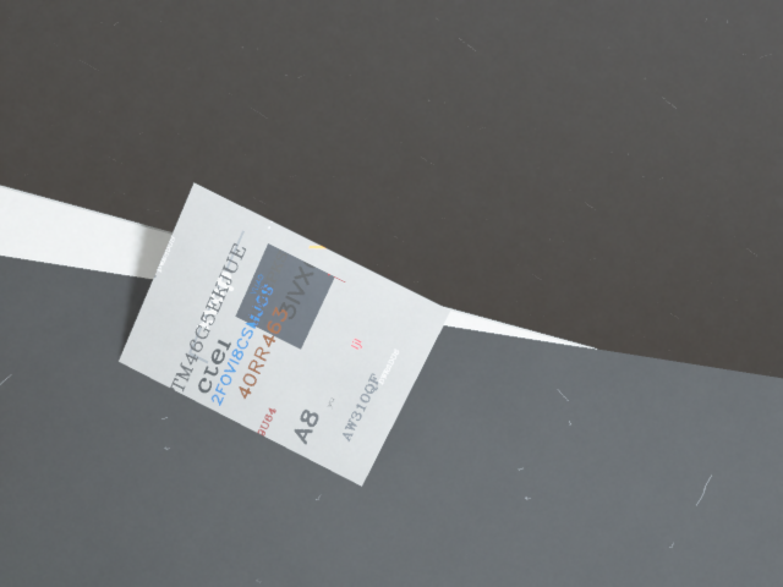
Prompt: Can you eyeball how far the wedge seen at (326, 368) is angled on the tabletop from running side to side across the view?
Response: 25°.

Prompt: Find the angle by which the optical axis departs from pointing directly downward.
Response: 25°.

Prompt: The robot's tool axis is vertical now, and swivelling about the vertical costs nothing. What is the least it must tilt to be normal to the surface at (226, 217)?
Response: 36°.

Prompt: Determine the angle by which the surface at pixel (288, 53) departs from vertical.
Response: 0°.

